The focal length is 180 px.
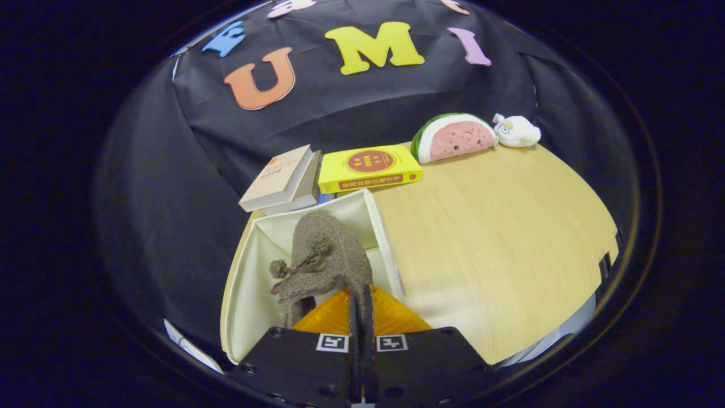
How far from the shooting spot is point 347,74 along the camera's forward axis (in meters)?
0.534

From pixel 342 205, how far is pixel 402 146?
424 mm

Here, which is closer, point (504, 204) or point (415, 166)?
point (504, 204)

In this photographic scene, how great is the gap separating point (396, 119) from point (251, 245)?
74.1 centimetres

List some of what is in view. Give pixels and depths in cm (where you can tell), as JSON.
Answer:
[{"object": "brown fuzzy shoe", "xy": [328, 260]}, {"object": "yellow book", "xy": [368, 167], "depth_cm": 46.6}, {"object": "watermelon-slice plush", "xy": [456, 139], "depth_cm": 45.1}, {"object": "storage box", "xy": [252, 283]}, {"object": "small white plush", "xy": [516, 131]}, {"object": "beige book", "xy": [277, 177], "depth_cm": 45.2}]

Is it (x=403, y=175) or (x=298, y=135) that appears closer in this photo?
(x=403, y=175)

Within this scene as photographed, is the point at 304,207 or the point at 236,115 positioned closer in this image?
the point at 304,207

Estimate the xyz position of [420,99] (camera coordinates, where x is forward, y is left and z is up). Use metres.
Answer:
(0.626, -0.225, 0.528)

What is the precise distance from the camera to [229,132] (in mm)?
601

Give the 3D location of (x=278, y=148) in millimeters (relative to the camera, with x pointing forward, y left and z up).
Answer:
(719, 404, 307)

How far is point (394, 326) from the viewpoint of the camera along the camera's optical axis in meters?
0.077

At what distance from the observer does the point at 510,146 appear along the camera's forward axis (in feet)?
1.582

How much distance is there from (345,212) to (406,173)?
26.5 cm

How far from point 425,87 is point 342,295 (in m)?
0.849

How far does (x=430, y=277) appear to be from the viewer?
0.864ft

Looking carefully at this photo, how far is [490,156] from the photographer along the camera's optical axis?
0.496m

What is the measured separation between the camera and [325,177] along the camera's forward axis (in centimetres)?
44.9

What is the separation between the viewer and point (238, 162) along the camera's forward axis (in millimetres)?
722
